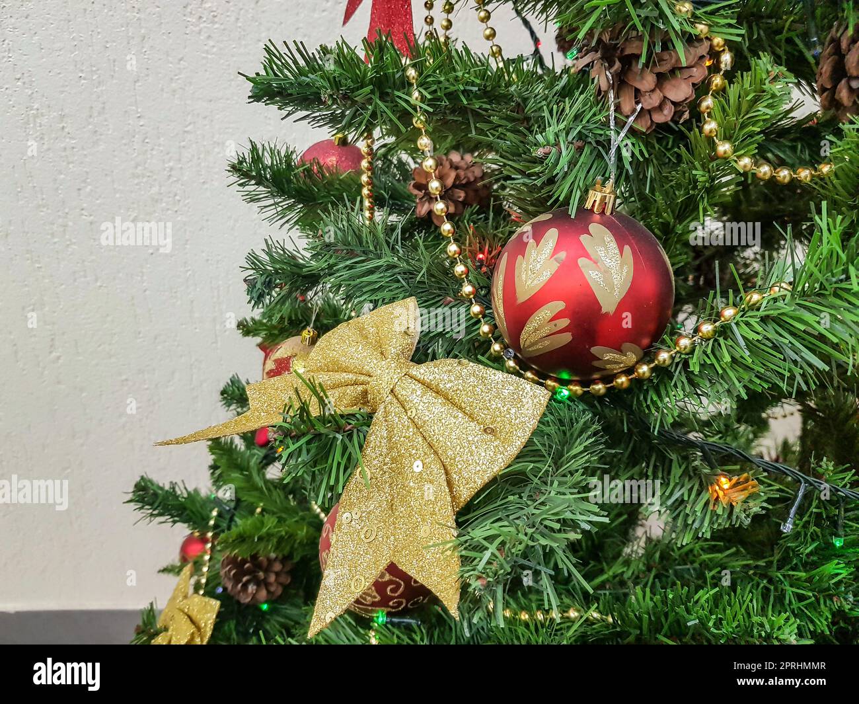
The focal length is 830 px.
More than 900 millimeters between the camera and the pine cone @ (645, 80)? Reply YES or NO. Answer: NO
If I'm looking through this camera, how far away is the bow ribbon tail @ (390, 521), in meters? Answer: 0.353 meters
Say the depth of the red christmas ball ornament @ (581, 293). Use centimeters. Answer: 35.7 centimeters
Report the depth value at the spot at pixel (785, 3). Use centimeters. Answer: 41.0 centimeters
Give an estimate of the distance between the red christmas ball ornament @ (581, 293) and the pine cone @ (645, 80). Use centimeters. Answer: 10.5 centimeters
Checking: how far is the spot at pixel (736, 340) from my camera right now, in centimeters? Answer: 35.8 centimeters
